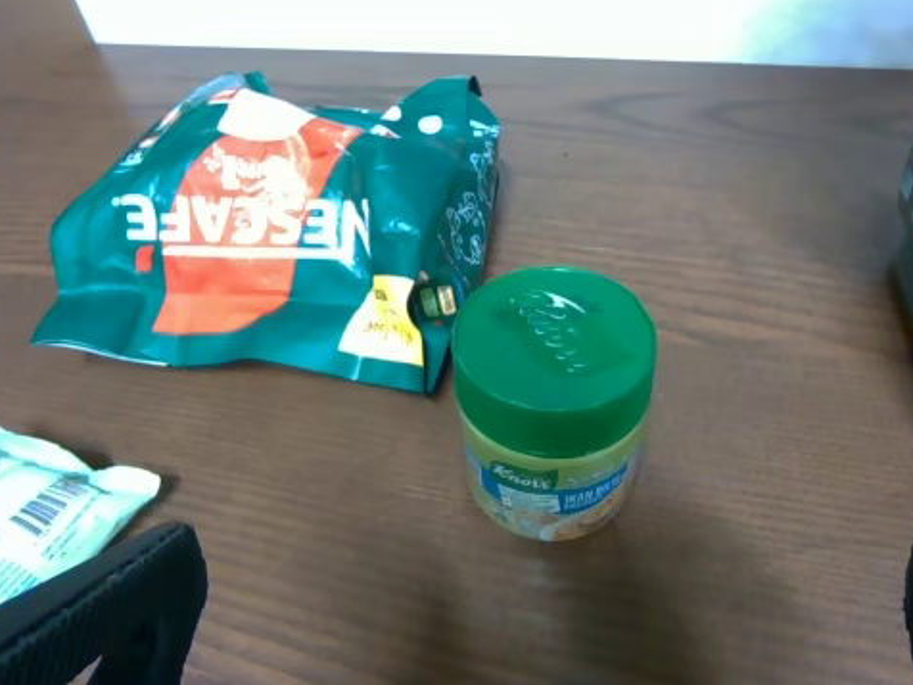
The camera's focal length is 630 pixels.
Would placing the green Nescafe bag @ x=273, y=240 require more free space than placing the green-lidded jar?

yes

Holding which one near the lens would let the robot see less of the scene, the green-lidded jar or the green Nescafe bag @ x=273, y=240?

the green Nescafe bag

